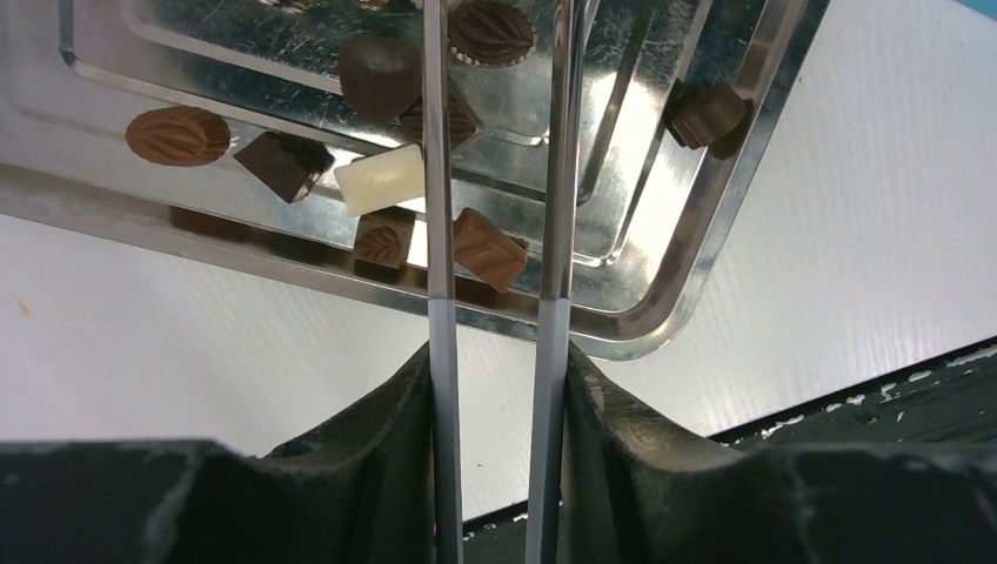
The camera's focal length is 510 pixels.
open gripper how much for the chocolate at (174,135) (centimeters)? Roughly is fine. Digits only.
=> 2
